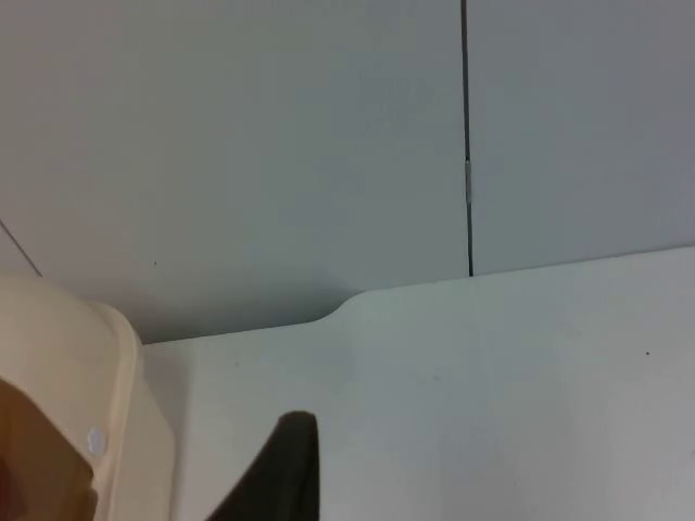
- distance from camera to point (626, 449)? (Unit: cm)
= 51.0
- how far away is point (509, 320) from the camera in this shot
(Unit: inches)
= 24.1
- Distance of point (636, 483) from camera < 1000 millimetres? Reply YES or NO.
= YES
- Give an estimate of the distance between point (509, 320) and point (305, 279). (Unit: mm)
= 197
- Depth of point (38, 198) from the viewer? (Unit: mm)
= 545
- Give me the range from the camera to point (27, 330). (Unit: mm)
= 399
